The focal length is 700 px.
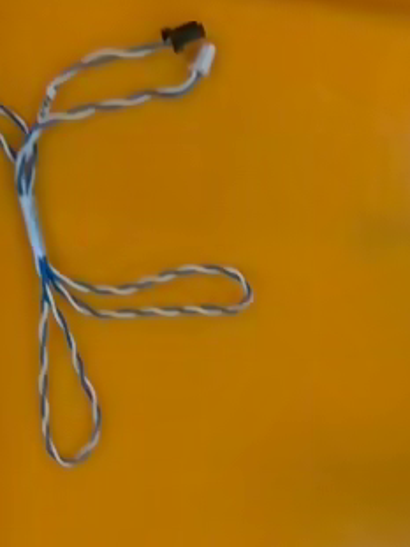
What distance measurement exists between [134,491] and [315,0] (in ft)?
0.558

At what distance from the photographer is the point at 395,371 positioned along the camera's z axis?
245 mm

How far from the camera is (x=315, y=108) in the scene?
0.226m

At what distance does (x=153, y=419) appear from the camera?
0.238m

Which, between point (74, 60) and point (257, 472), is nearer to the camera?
point (74, 60)

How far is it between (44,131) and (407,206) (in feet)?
0.388

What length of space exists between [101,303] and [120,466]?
60 millimetres

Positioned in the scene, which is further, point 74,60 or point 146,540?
point 146,540

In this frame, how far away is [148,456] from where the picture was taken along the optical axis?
0.240 m

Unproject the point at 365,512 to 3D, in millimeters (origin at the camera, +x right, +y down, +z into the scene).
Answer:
(60, 89, 255)

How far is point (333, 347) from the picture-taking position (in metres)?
0.241

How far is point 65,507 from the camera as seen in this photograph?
24.0 cm

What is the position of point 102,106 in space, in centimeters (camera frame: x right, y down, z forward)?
(-3.1, -5.0, 21.6)

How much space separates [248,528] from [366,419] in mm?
59

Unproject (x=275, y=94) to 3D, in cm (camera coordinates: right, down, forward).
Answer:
(2.1, -5.5, 22.3)

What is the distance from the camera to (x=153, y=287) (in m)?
0.229

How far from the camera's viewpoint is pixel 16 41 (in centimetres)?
21.1

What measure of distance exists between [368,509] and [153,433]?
3.41 inches

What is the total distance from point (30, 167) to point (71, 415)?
0.084 m

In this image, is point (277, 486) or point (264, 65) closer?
point (264, 65)

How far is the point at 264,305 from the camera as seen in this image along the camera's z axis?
0.771 ft
